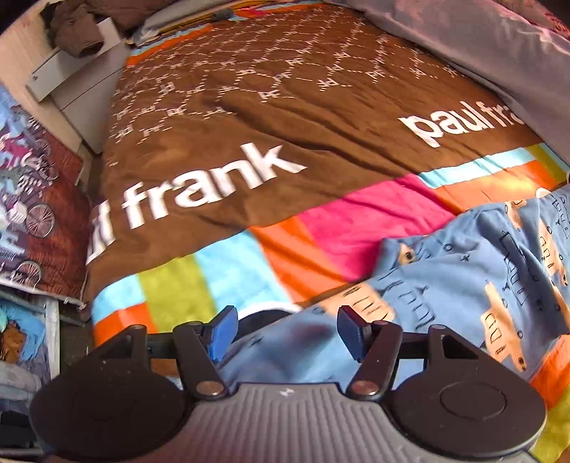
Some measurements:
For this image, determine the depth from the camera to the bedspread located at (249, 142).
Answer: 12.7 in
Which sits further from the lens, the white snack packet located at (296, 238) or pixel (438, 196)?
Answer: not in the image
